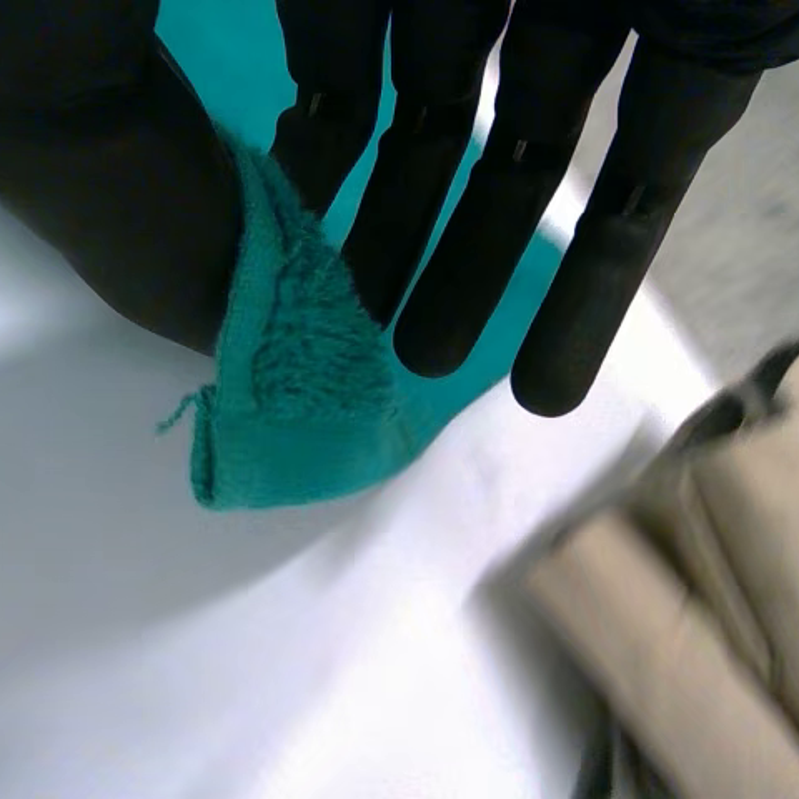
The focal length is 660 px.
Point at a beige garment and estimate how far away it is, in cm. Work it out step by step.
Pixel: (645, 640)
Opposite edges: (623, 723), (727, 646)
Apparent size = sqrt((727 - 623)^2 + (723 - 646)^2) = 129 px
Actual size: about 3.4 cm
Distance from the camera = focal length * actual size / apparent size = 660 * 3.4 / 129 = 17.4 cm
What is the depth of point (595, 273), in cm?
11.8
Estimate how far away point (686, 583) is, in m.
0.177
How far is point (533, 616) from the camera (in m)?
0.230
